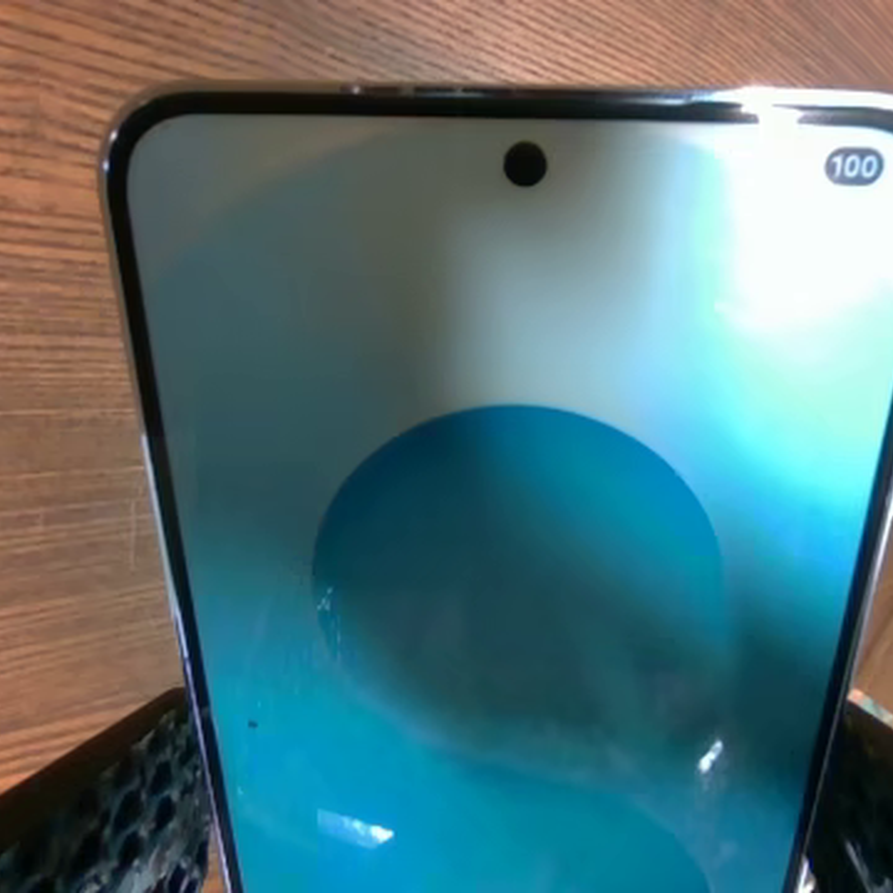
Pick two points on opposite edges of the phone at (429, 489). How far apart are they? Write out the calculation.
Physical size ≈ 6.8 cm
Edge pixels: (155, 489), (891, 489)
Apparent size = 891 - 155 = 736 px
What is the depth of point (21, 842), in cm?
6.1
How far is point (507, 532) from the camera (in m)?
0.07
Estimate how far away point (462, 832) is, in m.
0.09
